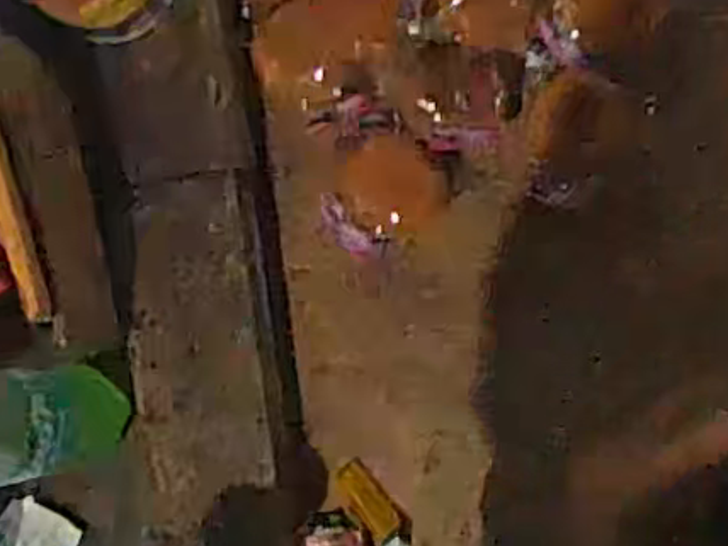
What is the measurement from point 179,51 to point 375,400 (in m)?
0.311

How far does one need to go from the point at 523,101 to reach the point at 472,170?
65mm

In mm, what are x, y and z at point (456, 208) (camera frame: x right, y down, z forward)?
(75, -50, 817)

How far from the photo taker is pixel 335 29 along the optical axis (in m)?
0.831

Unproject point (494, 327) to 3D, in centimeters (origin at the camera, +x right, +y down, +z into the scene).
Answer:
(10.7, 4.4, 82.3)

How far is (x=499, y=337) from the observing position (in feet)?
2.697

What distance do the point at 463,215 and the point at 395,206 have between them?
5.4cm

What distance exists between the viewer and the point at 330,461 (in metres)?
0.831

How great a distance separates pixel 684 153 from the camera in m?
0.820

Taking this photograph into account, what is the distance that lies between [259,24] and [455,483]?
39.6 cm

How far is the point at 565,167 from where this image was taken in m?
0.805

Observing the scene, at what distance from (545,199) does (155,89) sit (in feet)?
1.033

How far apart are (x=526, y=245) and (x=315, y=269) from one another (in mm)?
171

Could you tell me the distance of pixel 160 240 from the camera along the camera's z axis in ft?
2.756

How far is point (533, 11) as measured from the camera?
2.618ft

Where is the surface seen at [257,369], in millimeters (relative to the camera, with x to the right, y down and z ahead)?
(-84, 79, 823)

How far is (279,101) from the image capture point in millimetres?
841

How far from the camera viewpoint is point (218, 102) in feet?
2.745
